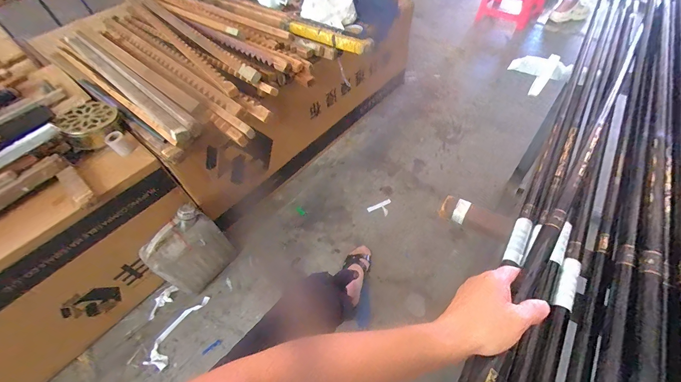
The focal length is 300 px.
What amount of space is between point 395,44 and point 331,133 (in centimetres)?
46.2

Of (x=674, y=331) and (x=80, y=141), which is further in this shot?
(x=80, y=141)

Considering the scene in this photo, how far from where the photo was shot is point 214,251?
0.91m

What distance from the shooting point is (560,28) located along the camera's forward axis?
1.85 meters

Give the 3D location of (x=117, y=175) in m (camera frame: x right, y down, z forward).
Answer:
(-0.562, -0.040, 0.748)

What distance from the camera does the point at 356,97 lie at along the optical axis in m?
1.33

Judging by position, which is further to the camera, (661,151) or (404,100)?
(404,100)

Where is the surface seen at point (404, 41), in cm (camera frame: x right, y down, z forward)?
(27.7, -65.1, 129.1)

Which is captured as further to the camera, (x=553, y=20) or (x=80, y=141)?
(x=553, y=20)

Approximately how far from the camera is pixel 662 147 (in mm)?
468

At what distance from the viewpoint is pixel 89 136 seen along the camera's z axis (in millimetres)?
781

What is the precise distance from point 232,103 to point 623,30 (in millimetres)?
1031

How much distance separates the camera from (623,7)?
0.83 metres

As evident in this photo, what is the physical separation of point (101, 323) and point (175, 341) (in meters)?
0.22

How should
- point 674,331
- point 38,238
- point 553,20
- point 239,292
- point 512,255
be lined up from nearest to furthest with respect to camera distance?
point 674,331
point 512,255
point 38,238
point 239,292
point 553,20

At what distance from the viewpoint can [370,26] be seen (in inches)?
46.13

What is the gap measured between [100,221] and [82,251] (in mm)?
84

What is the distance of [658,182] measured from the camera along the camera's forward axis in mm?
441

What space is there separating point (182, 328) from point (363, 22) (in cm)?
129.4

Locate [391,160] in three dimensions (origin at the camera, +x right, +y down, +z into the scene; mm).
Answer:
(223, -134, 1293)

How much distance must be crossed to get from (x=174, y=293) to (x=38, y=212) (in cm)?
45.4

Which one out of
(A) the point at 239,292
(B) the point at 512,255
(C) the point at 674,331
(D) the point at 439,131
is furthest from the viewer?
(D) the point at 439,131

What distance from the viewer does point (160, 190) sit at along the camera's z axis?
815 mm
